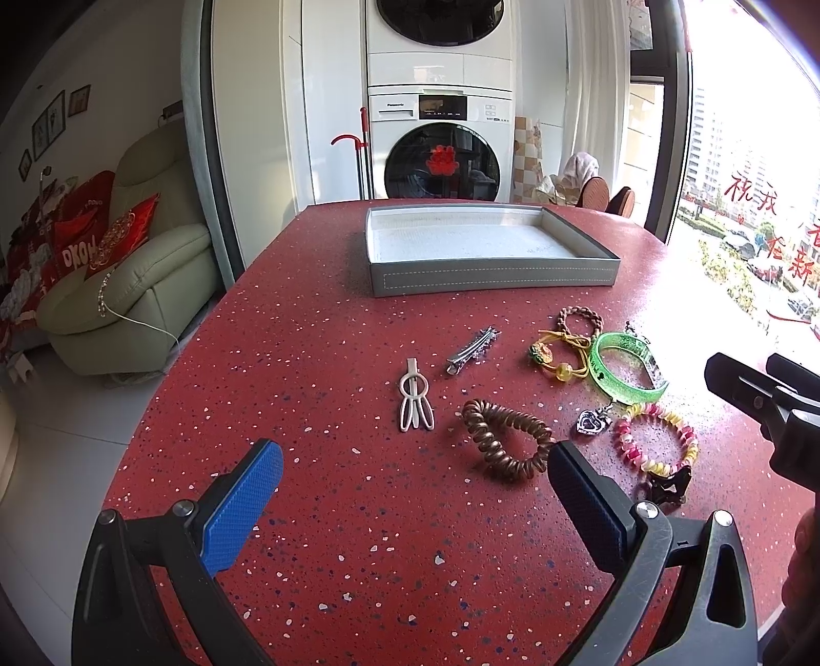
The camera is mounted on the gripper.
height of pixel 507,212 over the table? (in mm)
22 mm
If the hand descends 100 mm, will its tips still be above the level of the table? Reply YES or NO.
NO
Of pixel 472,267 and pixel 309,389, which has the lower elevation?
Pixel 309,389
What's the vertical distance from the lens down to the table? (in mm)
160 mm
